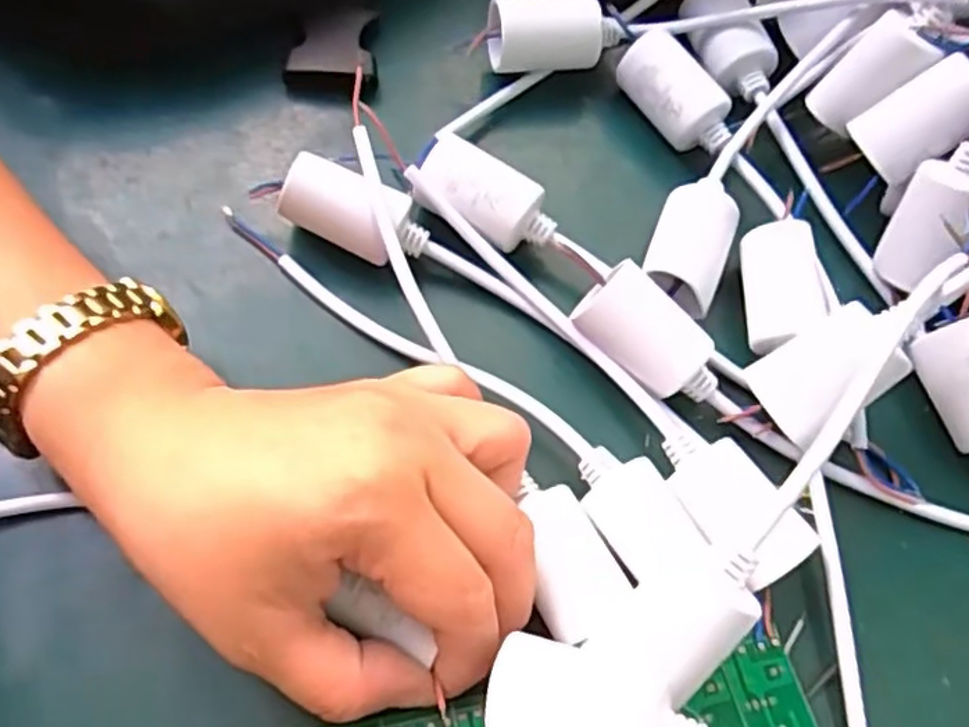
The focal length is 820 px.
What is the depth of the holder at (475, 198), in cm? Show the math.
Edges: (428, 149), (532, 228)
Real size ≈ 4.9 cm
Size in pixels = √((532 - 428)² + (228 - 149)²) = 131 px
Depth = focal length × real size / size in pixels = 820 × 4.9 / 131 = 30.7 cm
